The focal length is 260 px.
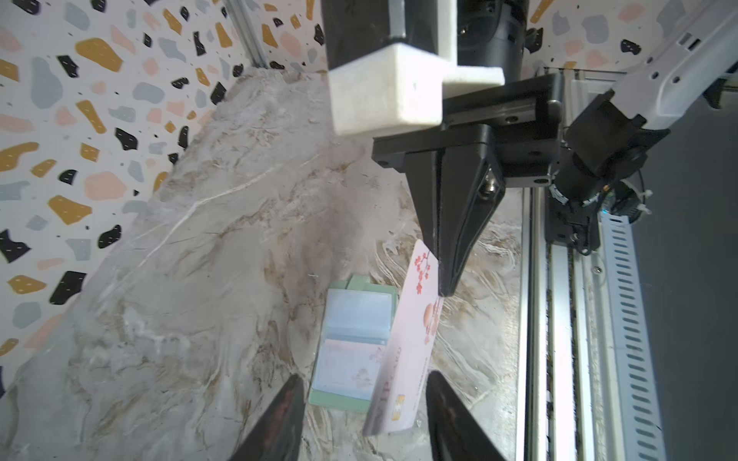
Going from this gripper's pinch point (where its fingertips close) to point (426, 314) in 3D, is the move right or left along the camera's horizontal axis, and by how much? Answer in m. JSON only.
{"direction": "right", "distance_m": 0.035}

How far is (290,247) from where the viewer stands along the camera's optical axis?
1.461ft

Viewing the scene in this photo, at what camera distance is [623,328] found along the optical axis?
34.1 centimetres

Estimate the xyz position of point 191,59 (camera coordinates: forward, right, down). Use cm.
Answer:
(58.3, -38.5, -38.6)

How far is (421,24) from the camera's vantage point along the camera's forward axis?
0.252ft

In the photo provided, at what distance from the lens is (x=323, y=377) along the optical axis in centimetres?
34.3

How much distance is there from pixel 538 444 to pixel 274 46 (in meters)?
0.95

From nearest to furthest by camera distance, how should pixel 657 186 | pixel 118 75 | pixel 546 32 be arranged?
1. pixel 657 186
2. pixel 118 75
3. pixel 546 32

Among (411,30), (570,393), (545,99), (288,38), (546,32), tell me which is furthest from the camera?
(288,38)

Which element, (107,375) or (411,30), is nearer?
(411,30)

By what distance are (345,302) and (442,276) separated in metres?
0.24

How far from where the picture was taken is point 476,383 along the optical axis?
0.33 metres

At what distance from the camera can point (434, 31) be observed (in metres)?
0.08

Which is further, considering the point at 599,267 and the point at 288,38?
the point at 288,38

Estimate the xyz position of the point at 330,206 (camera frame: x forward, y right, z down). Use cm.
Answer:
(47.5, -6.0, -6.1)

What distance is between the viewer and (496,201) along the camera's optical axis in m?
0.17

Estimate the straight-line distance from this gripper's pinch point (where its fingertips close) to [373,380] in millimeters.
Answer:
269

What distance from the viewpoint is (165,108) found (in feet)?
1.80

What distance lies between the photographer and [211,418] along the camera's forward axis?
34.4 centimetres

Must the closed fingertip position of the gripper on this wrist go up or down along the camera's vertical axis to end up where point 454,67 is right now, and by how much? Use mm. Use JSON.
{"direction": "up", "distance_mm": 113}

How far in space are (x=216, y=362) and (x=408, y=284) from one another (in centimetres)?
36.9

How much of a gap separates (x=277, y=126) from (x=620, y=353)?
69.3cm

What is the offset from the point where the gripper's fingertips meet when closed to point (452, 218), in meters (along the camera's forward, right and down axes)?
(0.050, 0.050, -0.063)

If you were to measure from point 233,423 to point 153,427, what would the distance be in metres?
0.11

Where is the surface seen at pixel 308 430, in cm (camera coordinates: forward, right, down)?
(32.7, -7.0, 22.0)

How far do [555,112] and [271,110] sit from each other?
0.63 meters
